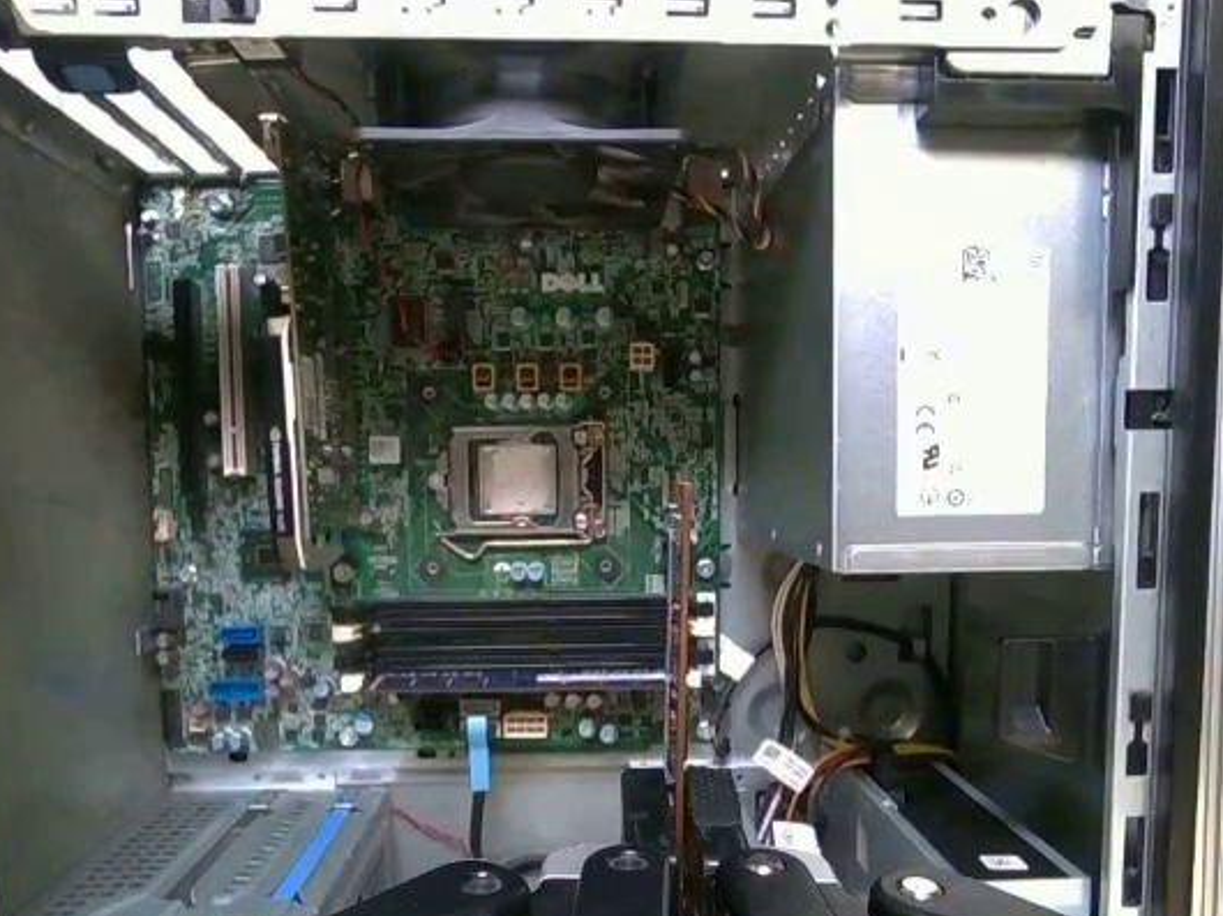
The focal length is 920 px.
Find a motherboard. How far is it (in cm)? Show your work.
Position in the image: (425, 434)
Edge pixels: (150, 450), (717, 447)
Apparent size = sqrt((717 - 150)^2 + (450 - 447)^2) = 567 px
Physical size ≈ 24.4 cm
Depth = focal length * physical size / apparent size = 920 * 24.4 / 567 = 39.6 cm
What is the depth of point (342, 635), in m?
0.379
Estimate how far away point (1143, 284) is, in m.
0.244
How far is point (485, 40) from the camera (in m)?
0.230
